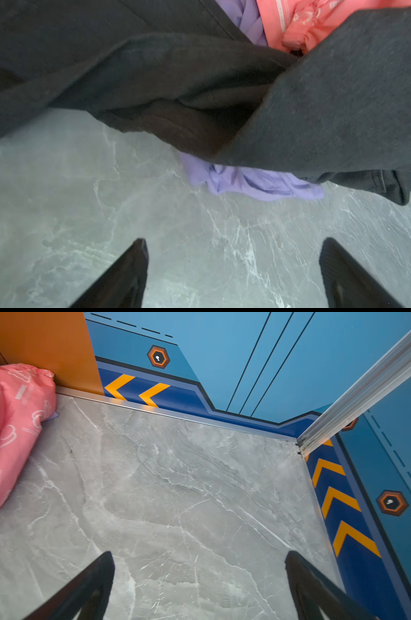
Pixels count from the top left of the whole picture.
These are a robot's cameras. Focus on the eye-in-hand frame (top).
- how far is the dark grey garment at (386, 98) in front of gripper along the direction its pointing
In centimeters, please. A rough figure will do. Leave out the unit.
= 6
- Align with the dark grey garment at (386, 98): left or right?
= right
